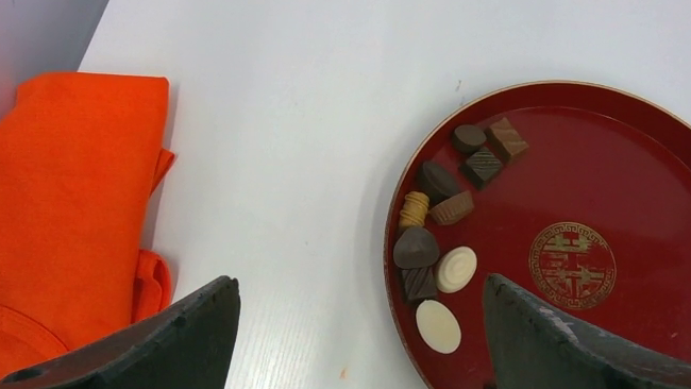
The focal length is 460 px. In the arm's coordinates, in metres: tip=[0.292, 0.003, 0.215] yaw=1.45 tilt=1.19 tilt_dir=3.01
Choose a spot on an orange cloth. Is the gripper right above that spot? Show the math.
Orange cloth: pixel (23, 204)
Going straight down, the gripper lands at: (356, 334)
Gap right in the image ≈ -0.246 m
Gap up in the image ≈ 0.092 m
Image right, in the arm's axes = (cos(yaw), sin(yaw)) = (cos(1.45), sin(1.45)) = (0.121, 0.993)
Image up, in the arm's axes = (-sin(yaw), cos(yaw)) = (-0.993, 0.121)
Move = gap right * image right + gap up * image up = -0.246 * (0.121, 0.993) + 0.092 * (-0.993, 0.121) = (-0.121, -0.233) m
Goal = tip + move = (0.292, 0.003) + (-0.121, -0.233) = (0.171, -0.230) m
Distance to move = sqrt((-0.121)^2 + (-0.233)^2) = 0.263 m
Lined up (within 0.02 m)? 0.263 >= 0.02, so no
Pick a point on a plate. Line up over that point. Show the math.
Plate: pixel (653, 184)
Going straight down, the gripper lands at: (356, 334)
Gap right in the image ≈ 0.250 m
Gap up in the image ≈ 0.121 m
Image right, in the arm's axes = (cos(yaw), sin(yaw)) = (cos(1.45), sin(1.45)) = (0.121, 0.993)
Image up, in the arm's axes = (-sin(yaw), cos(yaw)) = (-0.993, 0.121)
Move = gap right * image right + gap up * image up = 0.250 * (0.121, 0.993) + 0.121 * (-0.993, 0.121) = (-0.090, 0.263) m
Goal = tip + move = (0.292, 0.003) + (-0.090, 0.263) = (0.202, 0.266) m
Distance to move = sqrt((-0.090)^2 + 0.263^2) = 0.278 m
Lined up already (within 0.02 m)? 0.278 >= 0.02, so no
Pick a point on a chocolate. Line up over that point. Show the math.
Chocolate: pixel (456, 268)
Going straight down, the gripper lands at: (356, 334)
Gap right in the image ≈ 0.076 m
Gap up in the image ≈ 0.047 m
Image right, in the arm's axes = (cos(yaw), sin(yaw)) = (cos(1.45), sin(1.45)) = (0.121, 0.993)
Image up, in the arm's axes = (-sin(yaw), cos(yaw)) = (-0.993, 0.121)
Move = gap right * image right + gap up * image up = 0.076 * (0.121, 0.993) + 0.047 * (-0.993, 0.121) = (-0.037, 0.081) m
Goal = tip + move = (0.292, 0.003) + (-0.037, 0.081) = (0.255, 0.084) m
Distance to move = sqrt((-0.037)^2 + 0.081^2) = 0.089 m
Lined up already (within 0.02 m)? 0.089 >= 0.02, so no
